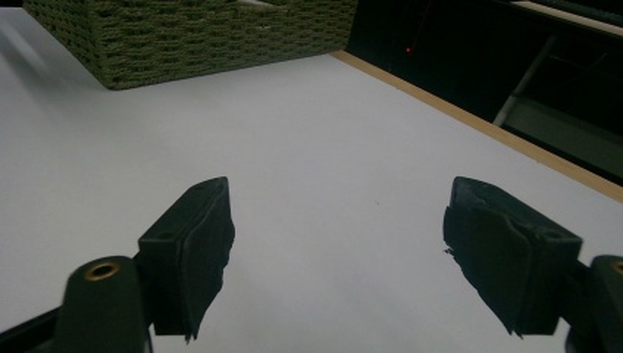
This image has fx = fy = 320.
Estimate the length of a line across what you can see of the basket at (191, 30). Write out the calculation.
True size ≈ 37.1 cm
Edge pixels: (63, 44), (344, 44)
Size in the image = 344 − 63 = 281 px
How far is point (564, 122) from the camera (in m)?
1.347
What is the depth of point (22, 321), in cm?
14.6
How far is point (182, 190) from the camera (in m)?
0.227
